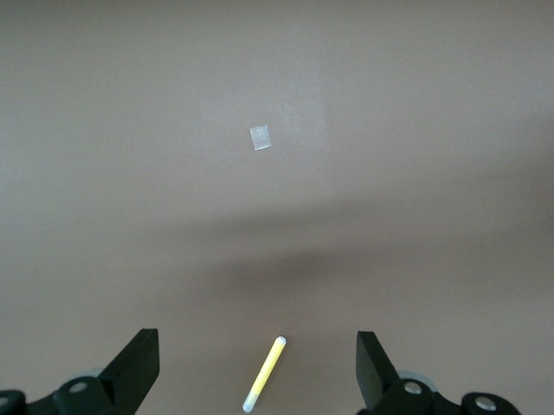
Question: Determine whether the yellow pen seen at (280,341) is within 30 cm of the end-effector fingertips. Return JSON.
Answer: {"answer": false}

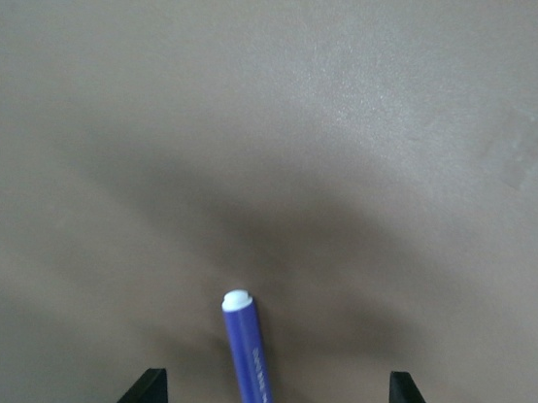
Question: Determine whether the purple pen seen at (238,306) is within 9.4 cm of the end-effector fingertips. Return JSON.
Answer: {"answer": true}

